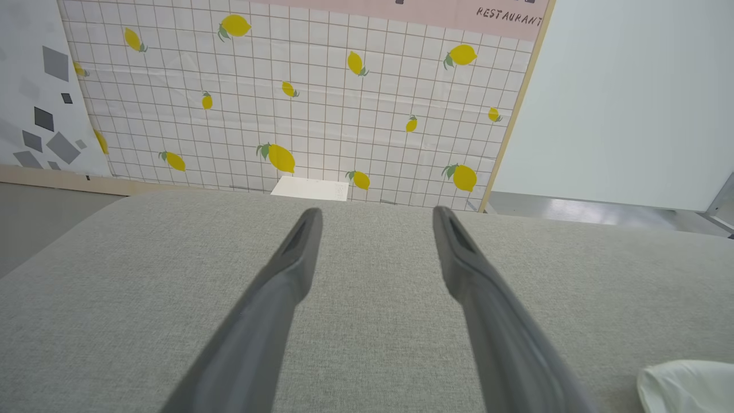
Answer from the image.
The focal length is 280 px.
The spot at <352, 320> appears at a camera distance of 8.8 inches.
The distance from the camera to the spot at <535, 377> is 2.1 inches.
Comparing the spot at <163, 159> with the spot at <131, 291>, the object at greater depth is the spot at <163, 159>.
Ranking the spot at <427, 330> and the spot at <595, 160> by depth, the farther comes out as the spot at <595, 160>.
